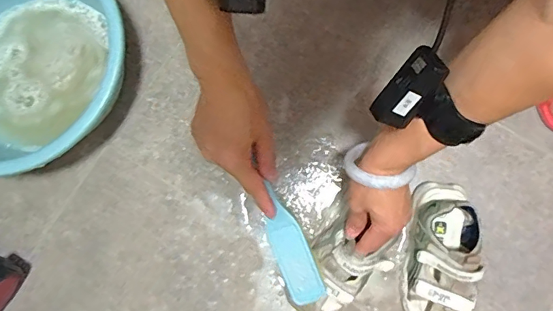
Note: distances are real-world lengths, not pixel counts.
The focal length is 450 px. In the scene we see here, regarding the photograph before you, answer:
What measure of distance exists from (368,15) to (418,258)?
335mm

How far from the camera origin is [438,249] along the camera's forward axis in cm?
52.6

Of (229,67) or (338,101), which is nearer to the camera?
(229,67)

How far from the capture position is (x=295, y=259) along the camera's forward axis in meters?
0.51

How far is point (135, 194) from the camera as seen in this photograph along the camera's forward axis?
0.62 meters

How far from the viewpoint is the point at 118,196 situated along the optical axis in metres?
0.62

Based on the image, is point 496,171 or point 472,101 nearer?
point 472,101

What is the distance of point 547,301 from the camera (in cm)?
56.8

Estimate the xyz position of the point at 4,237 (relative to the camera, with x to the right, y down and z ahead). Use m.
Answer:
(-0.348, 0.103, 0.618)

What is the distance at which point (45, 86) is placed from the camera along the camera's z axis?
0.62m

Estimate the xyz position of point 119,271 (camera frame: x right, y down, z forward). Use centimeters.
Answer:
(-19.8, 14.6, 60.6)

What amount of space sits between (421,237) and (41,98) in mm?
519

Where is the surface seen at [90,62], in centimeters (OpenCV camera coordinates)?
(-24.9, -12.7, 62.1)

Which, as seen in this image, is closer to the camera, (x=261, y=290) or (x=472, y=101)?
(x=472, y=101)

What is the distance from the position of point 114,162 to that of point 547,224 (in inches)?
22.62

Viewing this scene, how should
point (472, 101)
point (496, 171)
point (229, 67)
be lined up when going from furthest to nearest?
point (496, 171) > point (229, 67) > point (472, 101)

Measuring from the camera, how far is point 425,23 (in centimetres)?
61.9

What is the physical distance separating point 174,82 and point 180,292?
0.28m

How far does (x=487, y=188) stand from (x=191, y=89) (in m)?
0.42

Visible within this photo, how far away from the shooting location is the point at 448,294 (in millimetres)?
533

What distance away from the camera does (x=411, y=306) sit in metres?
0.56

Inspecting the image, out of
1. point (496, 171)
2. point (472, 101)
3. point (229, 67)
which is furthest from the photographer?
point (496, 171)

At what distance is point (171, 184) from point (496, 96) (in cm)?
42.1
